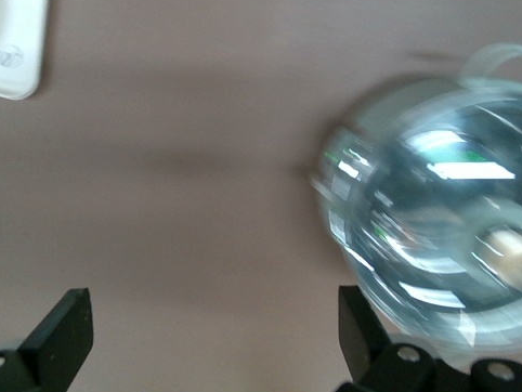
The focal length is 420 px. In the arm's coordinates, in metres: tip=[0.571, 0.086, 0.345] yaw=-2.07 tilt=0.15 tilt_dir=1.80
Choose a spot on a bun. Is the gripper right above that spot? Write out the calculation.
Bun: pixel (517, 259)
Spot straight below the gripper: (264, 129)
Error right in the picture ≈ 0.205 m
Error up in the picture ≈ -0.064 m
Picture right, in the arm's axes = (cos(yaw), sin(yaw)) = (cos(-2.07), sin(-2.07)) = (-0.479, -0.878)
Picture up, in the arm's axes = (-sin(yaw), cos(yaw)) = (0.878, -0.479)
Move = error right × picture right + error up × picture up = 0.205 × (-0.479, -0.878) + (-0.064) × (0.878, -0.479) = (-0.154, -0.149) m
Target = tip + move = (0.571, 0.086) + (-0.154, -0.149) = (0.417, -0.063) m
Distance to move = √((-0.154)² + (-0.149)²) = 0.214 m
Lined up (within 0.02 m)? 0.214 ≥ 0.02, so no
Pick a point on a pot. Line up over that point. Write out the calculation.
Pot: pixel (457, 217)
Spot straight below the gripper: (264, 129)
Error right in the picture ≈ 0.172 m
Error up in the picture ≈ -0.046 m
Picture right, in the arm's axes = (cos(yaw), sin(yaw)) = (cos(-2.07), sin(-2.07)) = (-0.479, -0.878)
Picture up, in the arm's axes = (-sin(yaw), cos(yaw)) = (0.878, -0.479)
Move = error right × picture right + error up × picture up = 0.172 × (-0.479, -0.878) + (-0.046) × (0.878, -0.479) = (-0.123, -0.129) m
Target = tip + move = (0.571, 0.086) + (-0.123, -0.129) = (0.448, -0.043) m
Distance to move = √((-0.123)² + (-0.129)²) = 0.178 m
Lined up already (within 0.02 m)? 0.178 ≥ 0.02, so no
